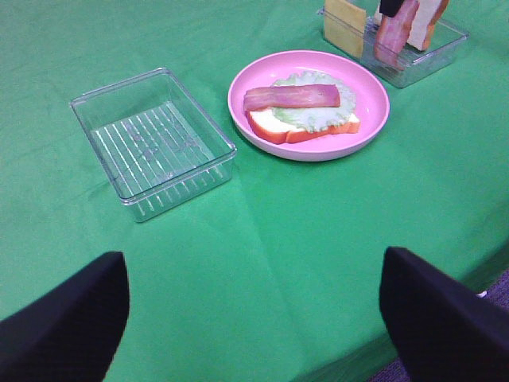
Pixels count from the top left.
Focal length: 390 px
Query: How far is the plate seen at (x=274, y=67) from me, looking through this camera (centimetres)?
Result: It's about 58.1 centimetres away.
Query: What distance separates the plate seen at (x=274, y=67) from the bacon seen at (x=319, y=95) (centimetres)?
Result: 10.1 centimetres
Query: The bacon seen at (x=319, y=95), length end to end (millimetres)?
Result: About 126 millimetres.
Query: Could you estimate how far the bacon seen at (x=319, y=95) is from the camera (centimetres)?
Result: Close to 51.6 centimetres.
